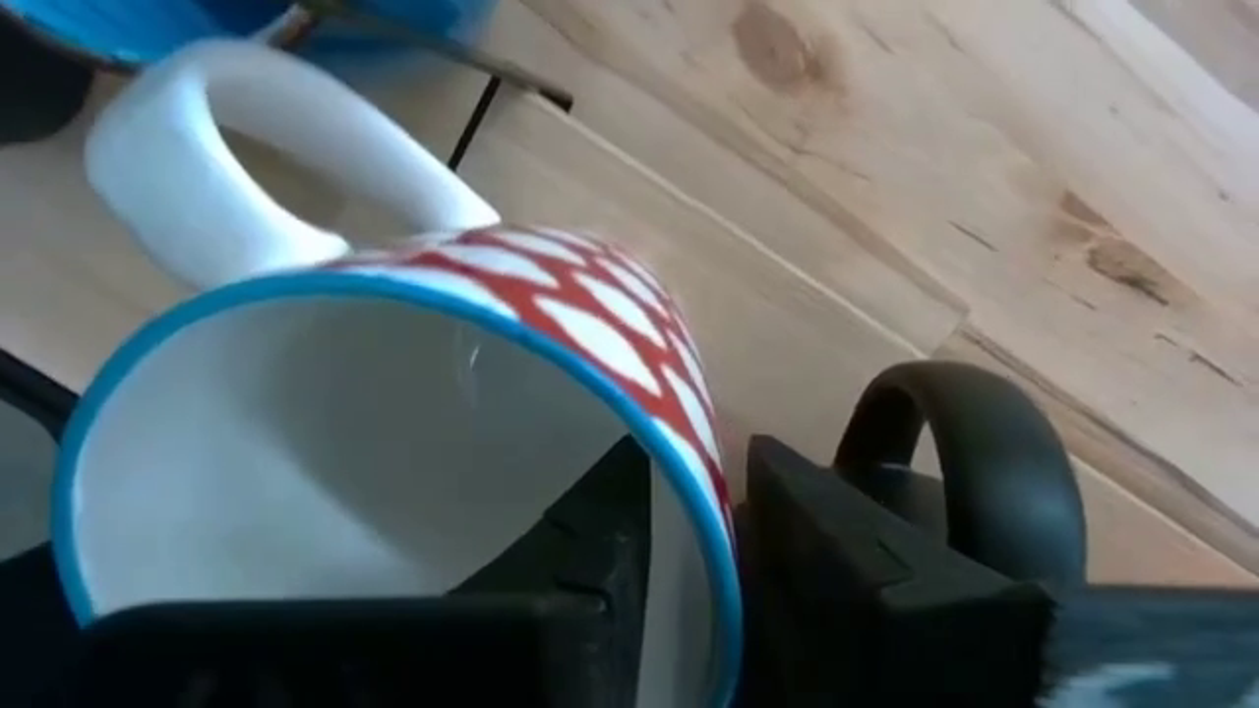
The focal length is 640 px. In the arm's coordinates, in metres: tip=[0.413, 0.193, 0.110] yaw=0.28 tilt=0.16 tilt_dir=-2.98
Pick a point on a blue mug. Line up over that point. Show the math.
Blue mug: pixel (343, 48)
Where the gripper would land: (726, 298)
Error right in the image ≈ -0.121 m
Error up in the image ≈ 0.078 m
Image right, in the arm's axes = (cos(yaw), sin(yaw)) = (cos(0.28), sin(0.28)) = (0.961, 0.276)
Image up, in the arm's axes = (-sin(yaw), cos(yaw)) = (-0.276, 0.961)
Move = error right × image right + error up × image up = -0.121 × (0.961, 0.276) + 0.078 × (-0.276, 0.961) = (-0.138, 0.042) m
Goal = tip + move = (0.413, 0.193) + (-0.138, 0.042) = (0.275, 0.235) m
Distance to move = √((-0.138)² + 0.042²) = 0.144 m
Already lined up (within 0.02 m)? 0.144 ≥ 0.02, so no
